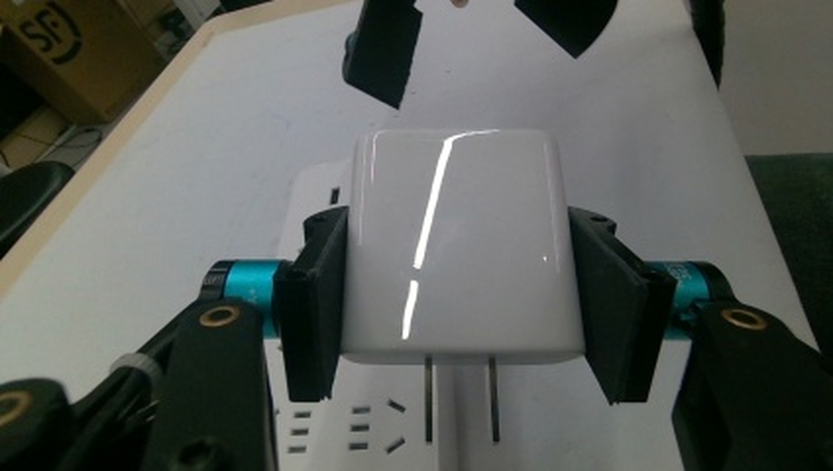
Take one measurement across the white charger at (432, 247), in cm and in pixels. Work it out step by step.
Physical size ≈ 4.3 cm
Edges: (348, 247), (570, 247)
Apparent size = 570 − 348 = 222 px
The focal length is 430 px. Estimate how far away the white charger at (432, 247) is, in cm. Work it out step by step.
Distance from the camera = focal length × physical size / apparent size = 430 × 4.3 / 222 = 8.3 cm
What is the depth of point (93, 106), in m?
2.249
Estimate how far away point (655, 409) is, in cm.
16.1
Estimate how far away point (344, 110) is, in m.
0.346
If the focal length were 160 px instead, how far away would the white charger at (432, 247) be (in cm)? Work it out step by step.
Distance from the camera = focal length × physical size / apparent size = 160 × 4.3 / 222 = 3.1 cm
